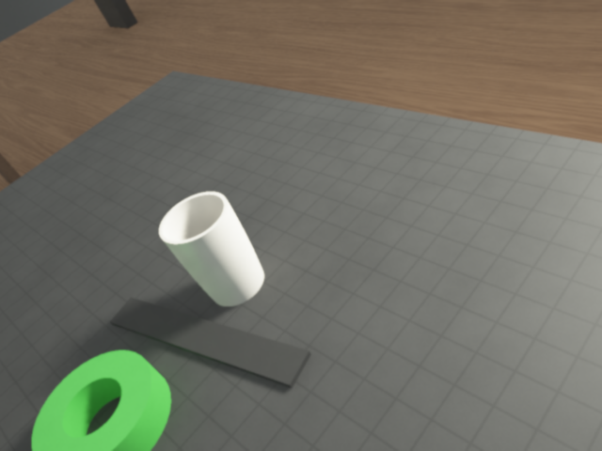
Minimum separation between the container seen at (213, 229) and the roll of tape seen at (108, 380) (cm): 5
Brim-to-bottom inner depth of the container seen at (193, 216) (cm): 5
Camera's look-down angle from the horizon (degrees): 39
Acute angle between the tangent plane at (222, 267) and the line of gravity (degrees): 3
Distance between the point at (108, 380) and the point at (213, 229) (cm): 10
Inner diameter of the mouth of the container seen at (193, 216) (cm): 4
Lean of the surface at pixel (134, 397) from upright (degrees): 90
